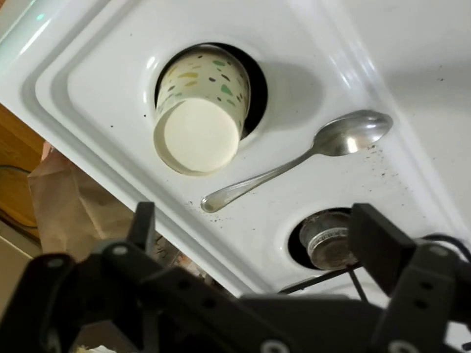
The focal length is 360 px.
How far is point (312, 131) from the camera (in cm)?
33.6
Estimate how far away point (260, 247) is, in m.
0.428
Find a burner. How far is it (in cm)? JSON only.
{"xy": [324, 240], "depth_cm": 39.1}
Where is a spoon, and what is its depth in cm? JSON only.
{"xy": [278, 169], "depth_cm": 36.2}
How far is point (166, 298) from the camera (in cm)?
8.6
